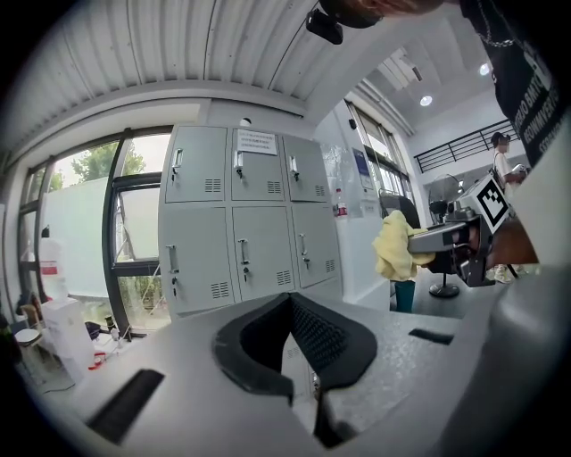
<question>Which one's nearer, the surface at (x=280, y=235) or the cloth at (x=393, y=247)?</question>
<answer>The cloth at (x=393, y=247)</answer>
<question>Which one's nearer, the surface at (x=260, y=256) or the surface at (x=351, y=334)?</question>
<answer>The surface at (x=351, y=334)</answer>
<question>Which one's nearer, the surface at (x=169, y=236) or the surface at (x=186, y=128)?</question>
<answer>The surface at (x=169, y=236)</answer>
